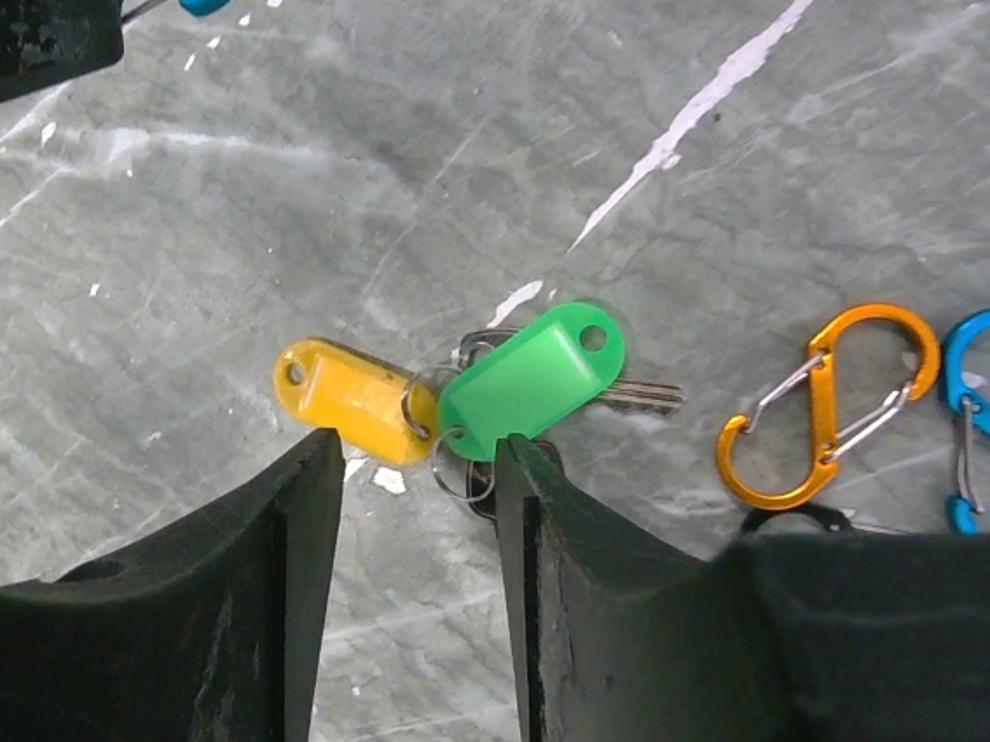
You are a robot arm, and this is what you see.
With respect to the orange carabiner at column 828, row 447, does a rightward slide of the gripper in the camera image move it away from it or toward it? -> Toward it
Were the photo reflected across its vertical midline, where would the orange carabiner end up, left or right? -> Left
If the green tag at column 564, row 357 drifted to the right in the image and the yellow tag at column 329, row 386 didn't move, would the two get closer horizontally? -> No
